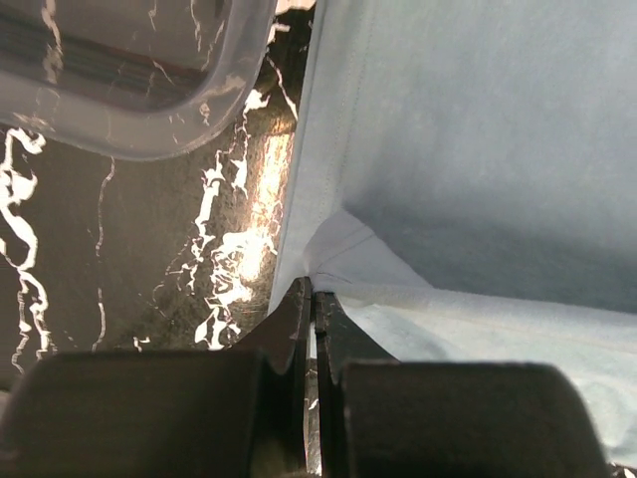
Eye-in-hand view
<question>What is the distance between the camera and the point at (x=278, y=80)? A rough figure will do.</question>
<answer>Maybe 20 centimeters.</answer>
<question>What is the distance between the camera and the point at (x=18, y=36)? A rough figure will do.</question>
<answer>Maybe 20 centimeters.</answer>
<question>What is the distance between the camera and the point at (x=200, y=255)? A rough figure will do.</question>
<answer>Maybe 23 centimeters.</answer>
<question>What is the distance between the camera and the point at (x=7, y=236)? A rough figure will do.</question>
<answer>Maybe 24 centimeters.</answer>
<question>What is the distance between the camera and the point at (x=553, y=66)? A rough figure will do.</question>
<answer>Maybe 18 centimeters.</answer>
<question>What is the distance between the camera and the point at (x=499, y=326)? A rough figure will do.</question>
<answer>Maybe 20 centimeters.</answer>
